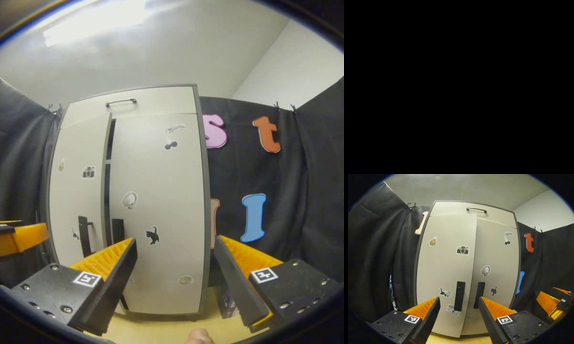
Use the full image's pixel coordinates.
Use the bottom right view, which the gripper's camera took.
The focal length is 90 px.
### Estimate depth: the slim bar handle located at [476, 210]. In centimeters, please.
37.0 centimetres

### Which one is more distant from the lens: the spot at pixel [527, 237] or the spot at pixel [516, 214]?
the spot at pixel [516, 214]

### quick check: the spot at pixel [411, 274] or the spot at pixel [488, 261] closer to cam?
the spot at pixel [488, 261]

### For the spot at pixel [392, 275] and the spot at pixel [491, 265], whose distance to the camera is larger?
the spot at pixel [392, 275]

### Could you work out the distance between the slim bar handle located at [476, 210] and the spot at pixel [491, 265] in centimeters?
31.9 centimetres

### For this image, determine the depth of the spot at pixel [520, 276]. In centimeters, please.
69.2 centimetres

